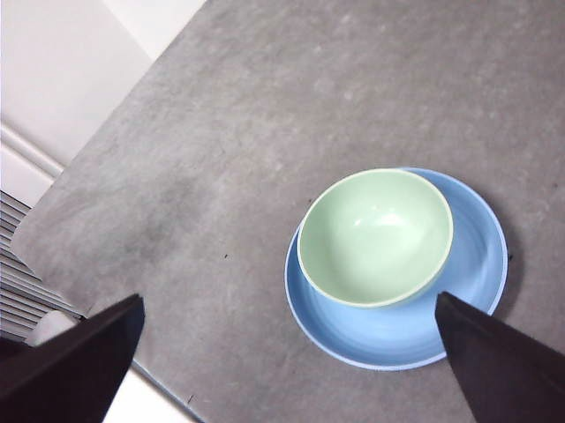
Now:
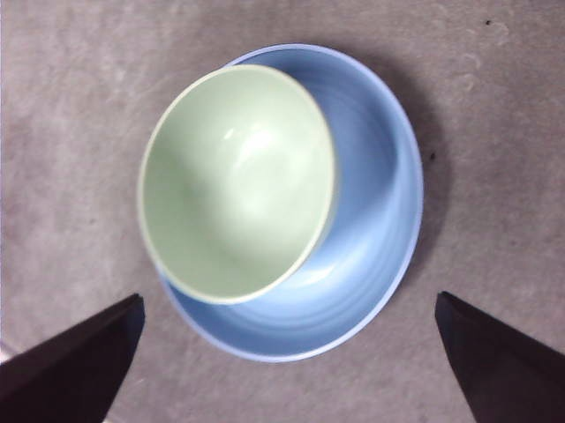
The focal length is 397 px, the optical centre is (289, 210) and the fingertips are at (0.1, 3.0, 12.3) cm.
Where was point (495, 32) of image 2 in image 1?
[560, 191]
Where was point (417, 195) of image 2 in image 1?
[501, 275]
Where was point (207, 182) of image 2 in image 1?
[338, 241]
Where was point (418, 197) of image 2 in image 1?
[501, 276]
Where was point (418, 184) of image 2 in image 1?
[502, 268]
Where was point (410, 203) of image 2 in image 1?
[495, 279]
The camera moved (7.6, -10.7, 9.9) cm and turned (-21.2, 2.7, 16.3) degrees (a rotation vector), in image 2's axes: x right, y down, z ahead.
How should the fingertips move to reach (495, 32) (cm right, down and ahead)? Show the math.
Match in image 1: (560, 191)
Lens distortion: small
Corrected for the turn = (560, 191) rotated by (21.2, -2.7, -16.3) degrees = (527, -46)
Disparity in y = -46 - 32 = -78 px
Pixels from centre = -46 - 210 = -256 px
Depth = (focal length · move down - pixels from centre · move ahead) / disparity = (397 · (-10.7) - (-256) · 9.9) / (-78) = (-4247.9 - (-2534.4)) / (-78) = -1713.5 / (-78) = 22.0 cm
Right of the camera = (x - centre x) · depth / focal length = (495 - 289) · 22.0 / 397 = 11.4 cm
Down from the camera = (y - centre y) · depth / focal length = (32 - 210) · 22.0 / 397 = -9.9 cm
Offset = (right, down, depth) - fingertips = (11.4, -9.9, 22.0) - (0.1, 3.0, 12.3) = (11.3, -12.9, 9.7) cm
Between the fingers? no
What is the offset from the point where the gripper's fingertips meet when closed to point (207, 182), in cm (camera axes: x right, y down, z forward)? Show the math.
Match in image 1: (338, 241)
Lens distortion: small
Corrected for the turn = (338, 241) rotated by (21.2, -2.7, -16.3) degrees = (306, 80)
Disparity in y = 80 - 182 = -102 px
Pixels from centre = 80 - 210 = -130 px
Depth = (focal length · move down - pixels from centre · move ahead) / disparity = (397 · (-10.7) - (-130) · 9.9) / (-102) = (-4247.9 - (-1287)) / (-102) = -2960.9 / (-102) = 29.0 cm
Right of the camera = (x - centre x) · depth / focal length = (207 - 289) · 29.0 / 397 = -6.0 cm
Down from the camera = (y - centre y) · depth / focal length = (182 - 210) · 29.0 / 397 = -2.0 cm
Offset = (right, down, depth) - fingertips = (-6.0, -2.0, 29.0) - (0.1, 3.0, 12.3) = (-6.1, -5.0, 16.7) cm
Between the fingers? no
